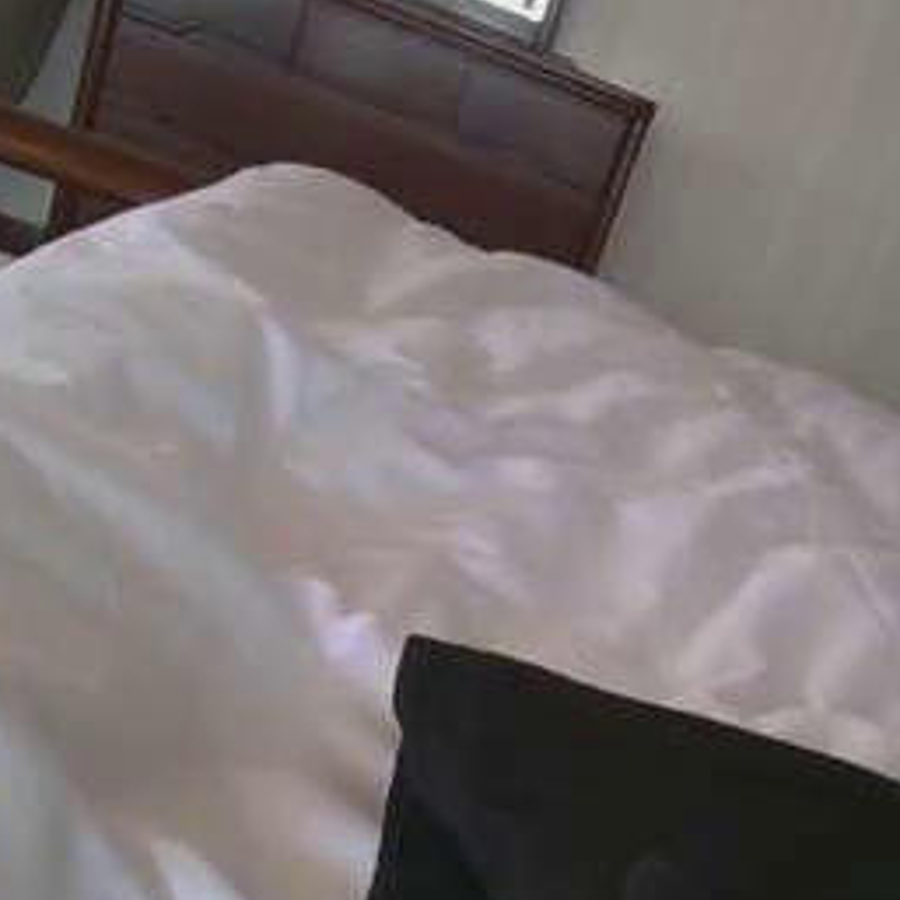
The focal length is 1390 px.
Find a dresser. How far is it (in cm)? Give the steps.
Location: (239, 57)
Opposite edges: (99, 13), (616, 200)
Size in pixels = √((616 - 99)² + (200 - 13)²) = 550 px
Real size ≈ 111.9 cm
Distance from the camera = focal length · real size / size in pixels = 1390 · 111.9 / 550 = 282.8 cm
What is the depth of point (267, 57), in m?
2.825
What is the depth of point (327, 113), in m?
2.880
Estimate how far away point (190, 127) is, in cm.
286.0
